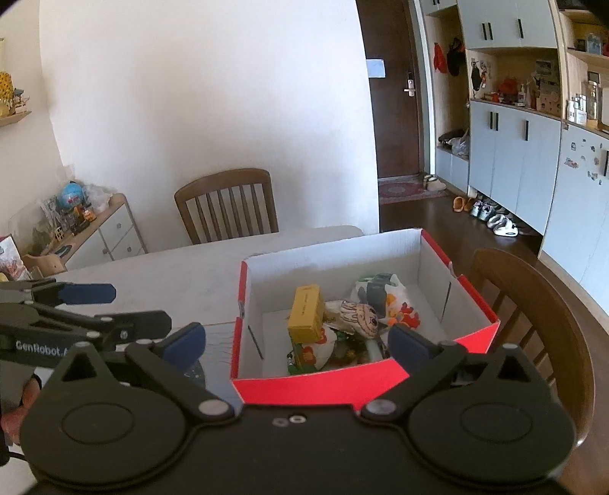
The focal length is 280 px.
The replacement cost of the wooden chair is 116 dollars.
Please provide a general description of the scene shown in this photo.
An open red and white box holding a small yellow box and several patterned, soft-looking items rests on a pale table, with black gripper hardware in the foreground. Wooden chairs stand beside the table. In the background there are white walls, pale cabinets, a dark door and several shoes on the floor.
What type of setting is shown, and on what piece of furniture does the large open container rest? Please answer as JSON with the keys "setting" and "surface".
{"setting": "indoor room of a home", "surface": "pale table"}
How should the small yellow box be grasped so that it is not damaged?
It should be gripped gently by two opposite sides, with only enough force to lift it without crushing it.
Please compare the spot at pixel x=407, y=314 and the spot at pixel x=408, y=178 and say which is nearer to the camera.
spot at pixel x=407, y=314
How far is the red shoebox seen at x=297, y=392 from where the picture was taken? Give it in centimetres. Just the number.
25.2
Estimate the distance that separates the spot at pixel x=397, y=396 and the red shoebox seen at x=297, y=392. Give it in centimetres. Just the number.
21.5
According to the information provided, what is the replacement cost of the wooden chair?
The replacement cost of the wooden chair is 116 dollars.
